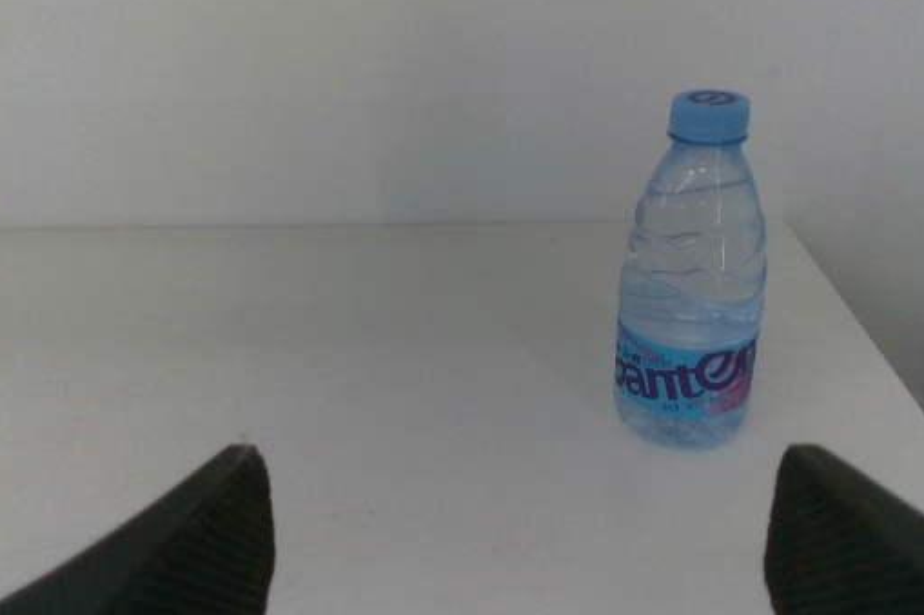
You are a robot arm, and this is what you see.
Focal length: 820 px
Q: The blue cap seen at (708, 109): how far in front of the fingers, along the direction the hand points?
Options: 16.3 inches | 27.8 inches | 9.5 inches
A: 9.5 inches
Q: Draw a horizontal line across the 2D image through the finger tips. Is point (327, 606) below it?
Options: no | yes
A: yes
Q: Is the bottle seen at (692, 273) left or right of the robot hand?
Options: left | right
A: right
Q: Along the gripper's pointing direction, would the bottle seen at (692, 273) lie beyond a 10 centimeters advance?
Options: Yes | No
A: Yes
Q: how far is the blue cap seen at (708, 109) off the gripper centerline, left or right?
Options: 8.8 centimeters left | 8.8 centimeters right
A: 8.8 centimeters right
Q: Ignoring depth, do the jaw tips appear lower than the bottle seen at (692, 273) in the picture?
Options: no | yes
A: yes
